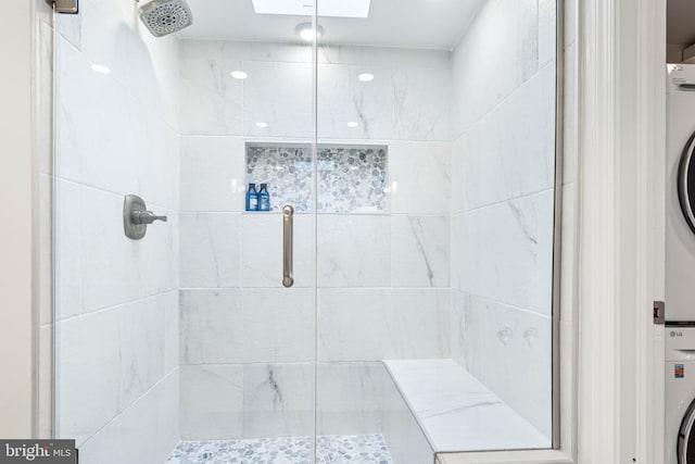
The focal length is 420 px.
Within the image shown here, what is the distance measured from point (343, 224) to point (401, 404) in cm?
70

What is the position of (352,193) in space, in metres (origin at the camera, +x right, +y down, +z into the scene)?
(0.02, -0.14, 1.55)

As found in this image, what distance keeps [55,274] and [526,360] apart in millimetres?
1530

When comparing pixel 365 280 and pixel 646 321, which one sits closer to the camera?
pixel 646 321

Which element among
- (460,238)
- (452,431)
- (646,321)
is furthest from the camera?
(460,238)

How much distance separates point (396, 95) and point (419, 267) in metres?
0.66

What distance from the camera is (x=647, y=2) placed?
111cm

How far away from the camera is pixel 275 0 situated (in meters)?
1.55

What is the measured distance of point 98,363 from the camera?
4.38 ft

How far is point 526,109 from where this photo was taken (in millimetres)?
1471

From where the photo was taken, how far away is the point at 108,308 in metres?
1.37

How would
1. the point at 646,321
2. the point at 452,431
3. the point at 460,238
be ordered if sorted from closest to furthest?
the point at 646,321 < the point at 452,431 < the point at 460,238

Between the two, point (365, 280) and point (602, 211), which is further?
point (365, 280)

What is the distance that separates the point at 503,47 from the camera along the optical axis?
5.16 ft

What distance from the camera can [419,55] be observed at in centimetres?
159

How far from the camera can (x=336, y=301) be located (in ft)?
5.09

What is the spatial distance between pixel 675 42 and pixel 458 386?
5.92ft

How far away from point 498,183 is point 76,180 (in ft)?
4.73

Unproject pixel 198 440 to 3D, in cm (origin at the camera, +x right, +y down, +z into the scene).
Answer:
(-56, 78, 155)

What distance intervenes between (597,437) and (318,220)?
3.55 ft

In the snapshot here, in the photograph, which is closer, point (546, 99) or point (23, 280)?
point (23, 280)

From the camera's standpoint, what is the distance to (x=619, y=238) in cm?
112

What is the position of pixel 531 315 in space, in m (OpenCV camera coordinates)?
(0.63, 0.29, 1.43)
